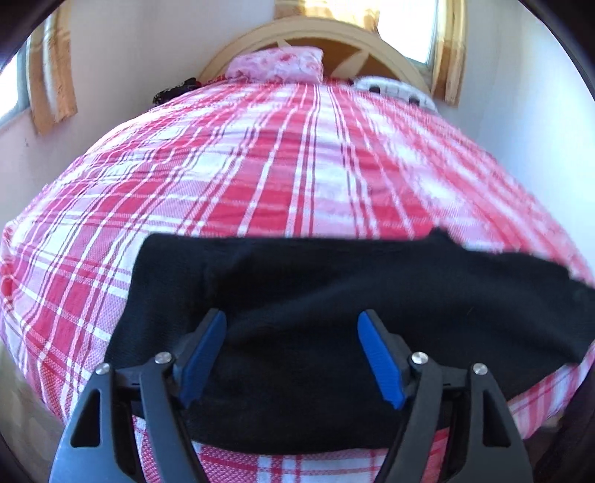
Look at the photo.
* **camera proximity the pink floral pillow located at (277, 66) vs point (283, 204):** Point (283, 204)
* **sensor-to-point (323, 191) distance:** 0.247 meters
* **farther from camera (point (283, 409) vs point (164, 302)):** Point (164, 302)
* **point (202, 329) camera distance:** 0.090 meters
